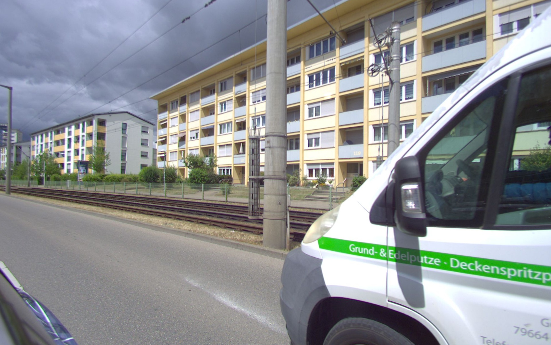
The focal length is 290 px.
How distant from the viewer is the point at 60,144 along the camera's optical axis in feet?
233

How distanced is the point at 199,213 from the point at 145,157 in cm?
5659

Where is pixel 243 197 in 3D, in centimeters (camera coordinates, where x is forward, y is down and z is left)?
(2127, 188, 207)

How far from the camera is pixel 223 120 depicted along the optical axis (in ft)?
115

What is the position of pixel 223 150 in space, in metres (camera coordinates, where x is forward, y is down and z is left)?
(35.09, -2.48, 5.82)

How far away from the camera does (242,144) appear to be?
111ft

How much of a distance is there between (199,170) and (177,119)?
57.9 ft

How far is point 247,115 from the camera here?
31495 millimetres

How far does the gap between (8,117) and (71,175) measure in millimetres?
30207

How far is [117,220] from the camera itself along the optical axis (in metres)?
9.40

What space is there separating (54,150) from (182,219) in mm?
77550

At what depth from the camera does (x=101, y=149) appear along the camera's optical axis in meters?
50.5

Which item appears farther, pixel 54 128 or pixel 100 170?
pixel 54 128

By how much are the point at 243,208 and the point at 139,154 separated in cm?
5467

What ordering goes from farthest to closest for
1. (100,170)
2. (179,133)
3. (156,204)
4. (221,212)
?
(100,170) → (179,133) → (156,204) → (221,212)

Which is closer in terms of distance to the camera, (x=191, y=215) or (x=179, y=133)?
(x=191, y=215)

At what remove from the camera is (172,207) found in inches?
636

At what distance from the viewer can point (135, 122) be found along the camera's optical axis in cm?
6166

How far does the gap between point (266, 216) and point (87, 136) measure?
195 ft

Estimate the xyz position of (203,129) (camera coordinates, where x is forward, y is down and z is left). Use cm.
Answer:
(3885, -548, 926)

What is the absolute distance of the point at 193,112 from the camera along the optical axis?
40597mm

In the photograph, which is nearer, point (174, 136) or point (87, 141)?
point (174, 136)

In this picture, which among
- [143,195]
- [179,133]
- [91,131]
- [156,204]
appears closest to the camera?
[156,204]
